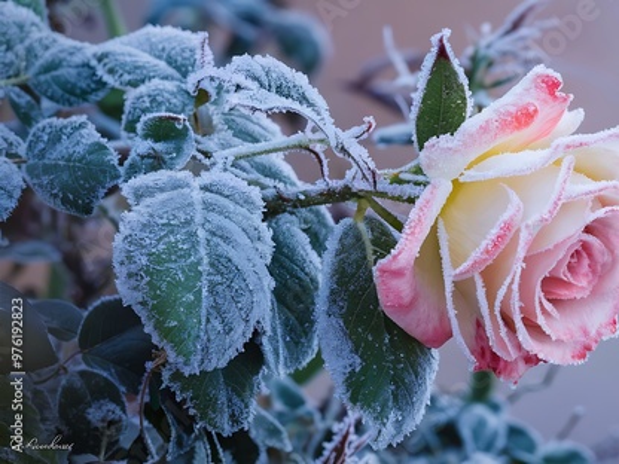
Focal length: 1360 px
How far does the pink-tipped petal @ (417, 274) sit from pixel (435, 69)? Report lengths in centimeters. Approx. 6.3 centimeters.
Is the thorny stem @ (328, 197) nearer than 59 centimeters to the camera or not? Yes.
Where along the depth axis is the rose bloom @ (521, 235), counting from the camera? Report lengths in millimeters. Approx. 392 millimeters.
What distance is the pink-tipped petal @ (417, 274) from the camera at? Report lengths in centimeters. Approx. 41.2 centimeters.
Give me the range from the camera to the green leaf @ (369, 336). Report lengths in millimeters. Approx. 423 millimeters.
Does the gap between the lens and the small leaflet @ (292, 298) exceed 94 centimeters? No.
